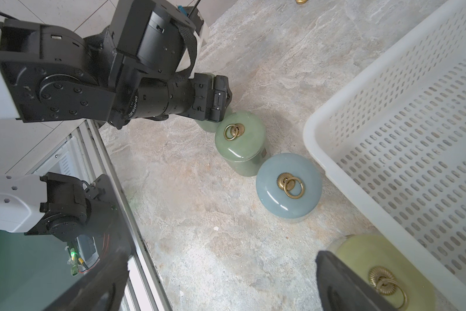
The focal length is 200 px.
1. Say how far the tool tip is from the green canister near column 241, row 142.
Looks like 207 mm.
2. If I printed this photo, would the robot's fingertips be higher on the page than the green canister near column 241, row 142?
No.
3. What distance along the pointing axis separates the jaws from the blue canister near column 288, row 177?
The blue canister near column 288, row 177: 142 mm.
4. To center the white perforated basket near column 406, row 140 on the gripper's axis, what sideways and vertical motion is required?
It's 283 mm right and 40 mm down.
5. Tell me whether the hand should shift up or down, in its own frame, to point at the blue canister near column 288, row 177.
Go down.
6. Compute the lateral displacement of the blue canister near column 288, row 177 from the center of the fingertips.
About 83 mm right, I think.
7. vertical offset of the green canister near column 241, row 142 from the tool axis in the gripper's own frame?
The gripper should go 40 mm down.
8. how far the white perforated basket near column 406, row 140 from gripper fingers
I'd put it at 356 mm.
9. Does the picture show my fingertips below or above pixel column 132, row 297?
The fingertips appear above pixel column 132, row 297 in the picture.
